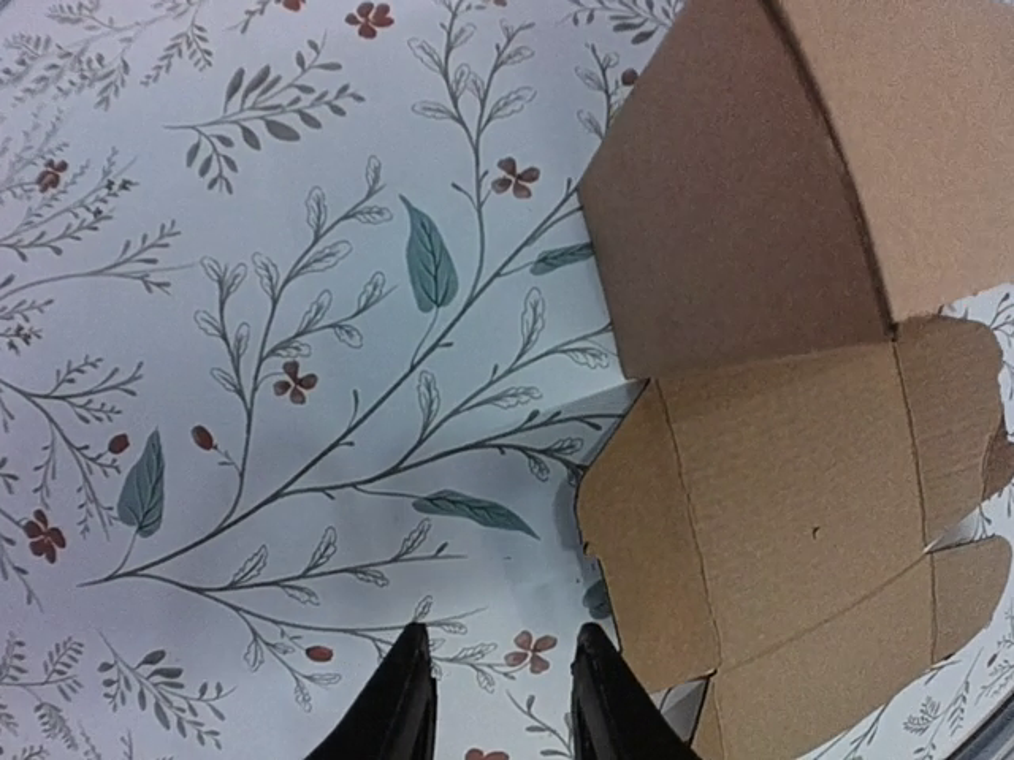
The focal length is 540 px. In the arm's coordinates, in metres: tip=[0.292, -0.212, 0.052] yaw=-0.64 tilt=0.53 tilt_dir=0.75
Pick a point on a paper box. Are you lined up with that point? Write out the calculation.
Paper box: pixel (797, 189)
Spot straight below the gripper: (484, 574)
Error right in the image ≈ 0.037 m
Error up in the image ≈ 0.076 m
Image right, in the arm's axes = (cos(yaw), sin(yaw)) = (cos(-0.64), sin(-0.64)) = (0.802, -0.597)
Image up, in the arm's axes = (-sin(yaw), cos(yaw)) = (0.597, 0.802)
Move = error right * image right + error up * image up = 0.037 * (0.802, -0.597) + 0.076 * (0.597, 0.802) = (0.075, 0.039) m
New position = tip + move = (0.292, -0.212) + (0.075, 0.039) = (0.367, -0.173) m
Distance to move = sqrt(0.075^2 + 0.039^2) = 0.085 m
Lined up (within 0.02 m)? 0.085 >= 0.02, so no
